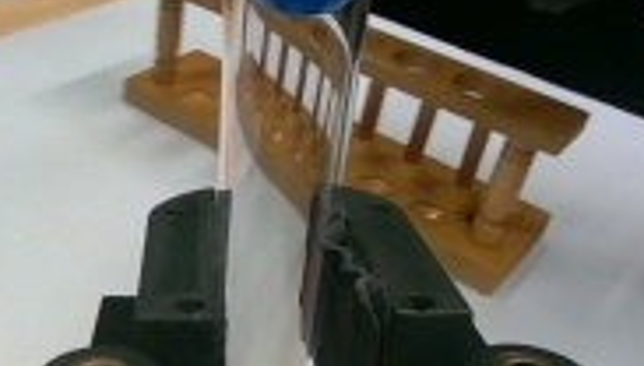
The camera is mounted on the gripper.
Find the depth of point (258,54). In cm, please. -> 7.3cm.
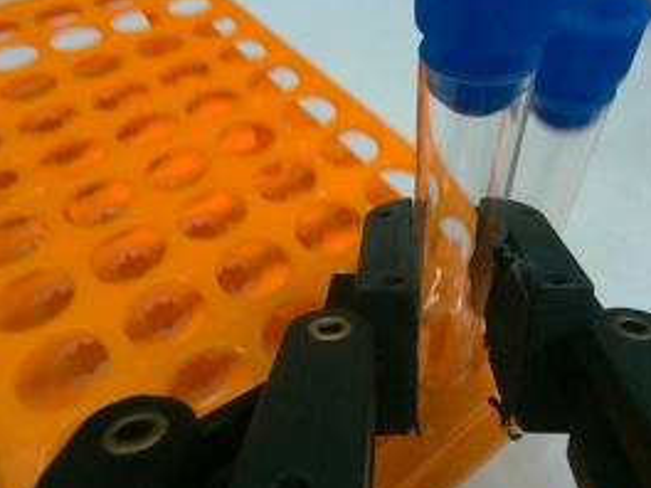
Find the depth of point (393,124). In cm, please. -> 24.4cm.
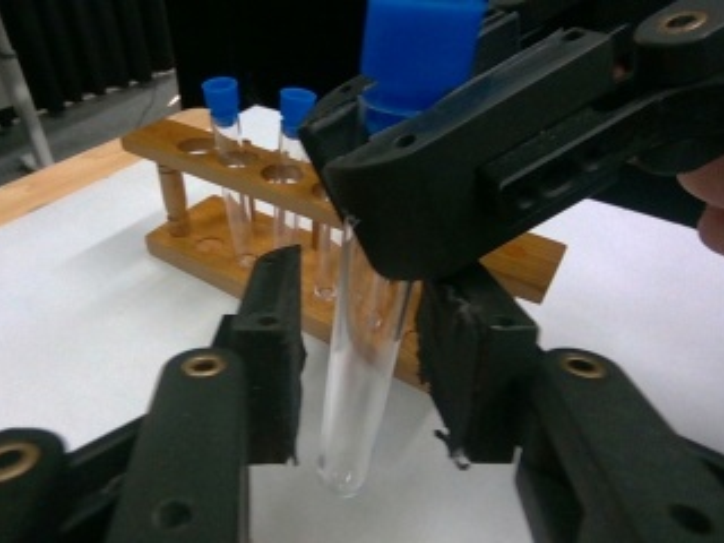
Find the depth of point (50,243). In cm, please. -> 32.5cm.
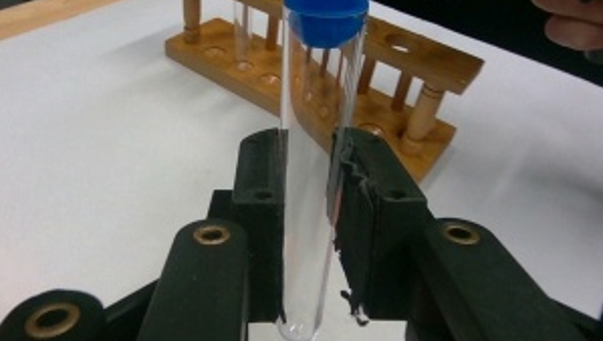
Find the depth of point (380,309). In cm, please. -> 8.0cm.
